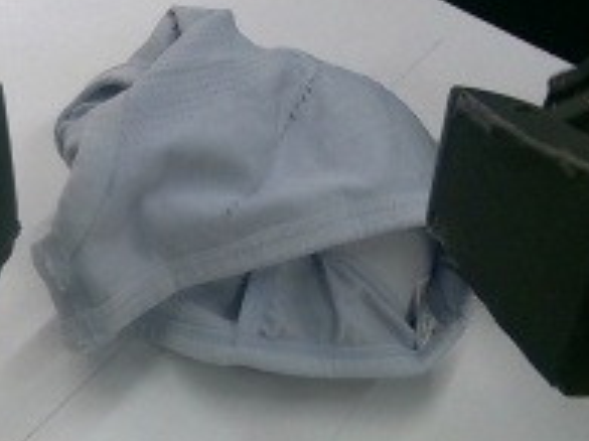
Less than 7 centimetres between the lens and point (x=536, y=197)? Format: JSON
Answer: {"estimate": false}
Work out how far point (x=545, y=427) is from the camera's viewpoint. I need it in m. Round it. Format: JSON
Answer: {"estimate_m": 0.33}
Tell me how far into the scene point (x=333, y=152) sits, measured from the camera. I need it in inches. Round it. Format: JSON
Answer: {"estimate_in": 11}
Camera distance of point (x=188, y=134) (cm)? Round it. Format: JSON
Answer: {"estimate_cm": 26}
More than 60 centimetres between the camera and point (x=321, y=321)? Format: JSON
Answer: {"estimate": false}
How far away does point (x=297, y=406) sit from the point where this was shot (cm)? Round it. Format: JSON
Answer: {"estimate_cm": 29}
